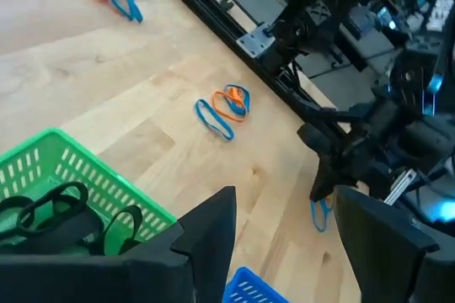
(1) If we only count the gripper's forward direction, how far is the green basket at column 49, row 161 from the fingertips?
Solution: About 12 cm, forward only.
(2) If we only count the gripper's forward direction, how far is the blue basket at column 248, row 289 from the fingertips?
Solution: About 12 cm, forward only.
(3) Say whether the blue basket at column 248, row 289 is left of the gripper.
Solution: yes
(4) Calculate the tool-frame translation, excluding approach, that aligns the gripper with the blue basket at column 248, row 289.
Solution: Shift 2 cm left and 17 cm down.
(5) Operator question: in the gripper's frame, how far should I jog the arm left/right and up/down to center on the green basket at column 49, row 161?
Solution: Go 20 cm left and 3 cm down.
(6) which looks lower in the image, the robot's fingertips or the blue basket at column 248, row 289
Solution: The blue basket at column 248, row 289 is lower in the image.
